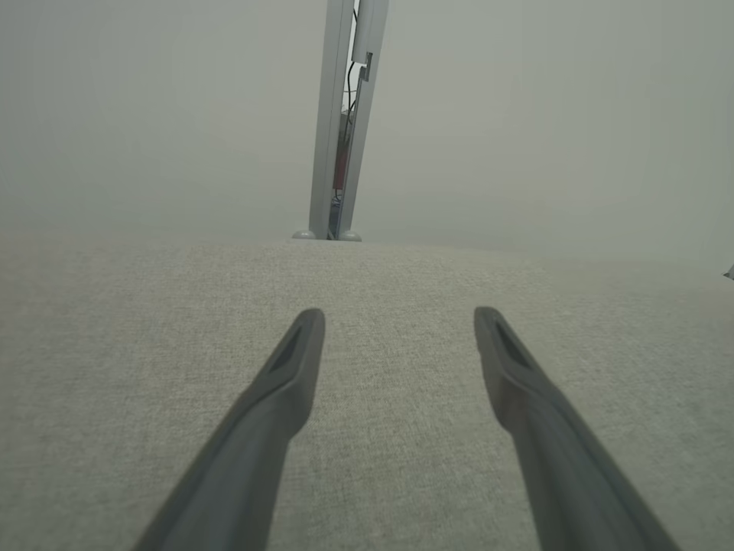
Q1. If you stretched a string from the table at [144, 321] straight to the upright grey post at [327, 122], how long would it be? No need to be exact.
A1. 42 centimetres

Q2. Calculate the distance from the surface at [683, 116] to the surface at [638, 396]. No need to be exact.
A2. 68 centimetres

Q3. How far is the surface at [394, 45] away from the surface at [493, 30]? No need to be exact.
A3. 14 centimetres

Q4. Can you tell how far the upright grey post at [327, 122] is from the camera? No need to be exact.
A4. 54 centimetres

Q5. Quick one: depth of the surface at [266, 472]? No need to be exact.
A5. 7 centimetres

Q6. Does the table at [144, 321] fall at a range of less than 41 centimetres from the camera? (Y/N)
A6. Y

